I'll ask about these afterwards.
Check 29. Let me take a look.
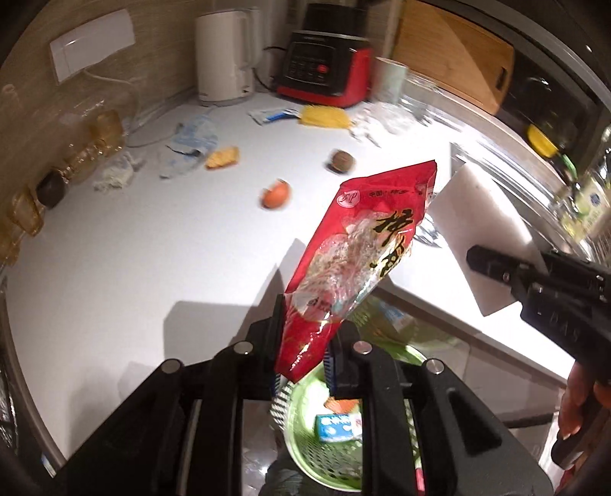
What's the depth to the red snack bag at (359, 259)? The camera is 0.098m from the red snack bag at (359, 259).
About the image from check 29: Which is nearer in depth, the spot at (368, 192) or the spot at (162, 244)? The spot at (368, 192) is closer to the camera.
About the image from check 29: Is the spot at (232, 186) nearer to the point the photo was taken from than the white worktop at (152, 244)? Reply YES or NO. NO
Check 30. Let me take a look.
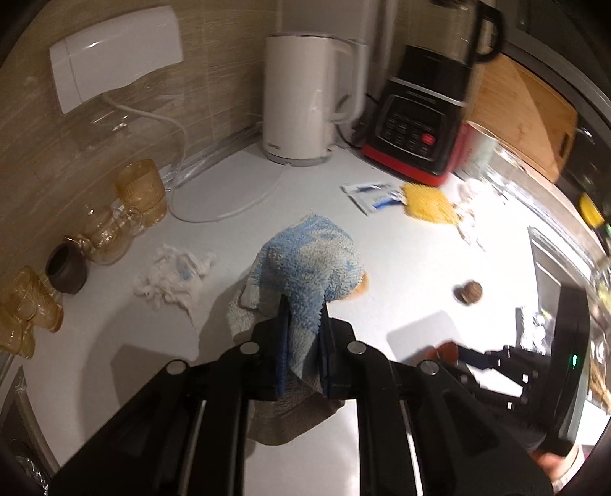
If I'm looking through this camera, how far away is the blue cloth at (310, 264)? Maybe 0.117m.
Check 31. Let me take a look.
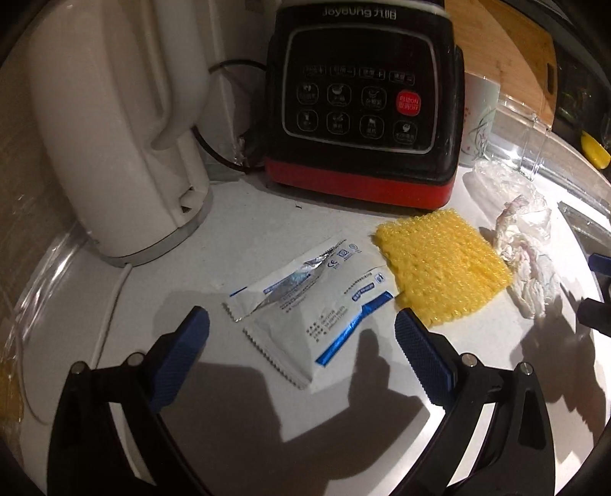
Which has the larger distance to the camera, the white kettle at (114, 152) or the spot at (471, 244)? The spot at (471, 244), it's more distant.
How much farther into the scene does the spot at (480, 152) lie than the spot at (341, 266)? Looks like 0.087m.
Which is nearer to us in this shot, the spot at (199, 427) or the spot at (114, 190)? Pretty sure it's the spot at (199, 427).
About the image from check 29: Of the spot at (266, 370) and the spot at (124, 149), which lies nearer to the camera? The spot at (266, 370) is in front.
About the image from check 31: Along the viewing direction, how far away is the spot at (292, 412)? 0.102m from the camera.
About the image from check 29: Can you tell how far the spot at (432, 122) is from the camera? Maybe 0.522m.
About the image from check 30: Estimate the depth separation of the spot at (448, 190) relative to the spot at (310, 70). 0.124m behind.
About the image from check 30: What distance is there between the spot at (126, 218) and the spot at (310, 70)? Straight line: 0.365m.
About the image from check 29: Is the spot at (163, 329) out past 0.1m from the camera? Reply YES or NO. YES
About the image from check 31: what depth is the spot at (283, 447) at Approximately 0.089m.
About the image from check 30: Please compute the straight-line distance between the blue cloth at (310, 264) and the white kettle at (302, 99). About 0.335m.
